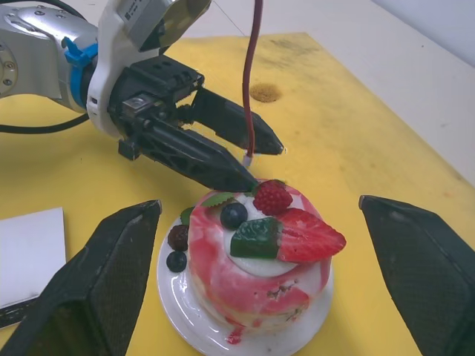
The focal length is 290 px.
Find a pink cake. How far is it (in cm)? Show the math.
Location: (254, 294)
Opposite edges: (187, 241), (307, 308)
Apparent size = √((307 − 187)² + (308 − 241)²) = 137 px
True size ≈ 7.3 cm
Depth = focal length × true size ÷ apparent size = 290 × 7.3 ÷ 137 = 15.5 cm
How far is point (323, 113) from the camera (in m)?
0.366
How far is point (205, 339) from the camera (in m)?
0.173
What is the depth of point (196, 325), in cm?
17.6
